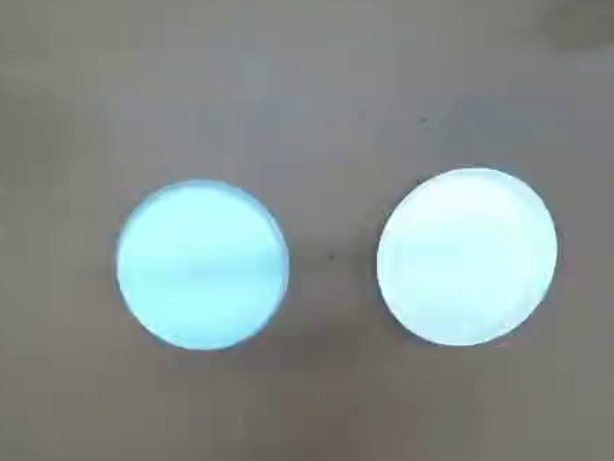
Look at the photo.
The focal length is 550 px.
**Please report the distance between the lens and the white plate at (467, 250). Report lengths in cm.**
58 cm

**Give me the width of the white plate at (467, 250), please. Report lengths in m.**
0.18 m

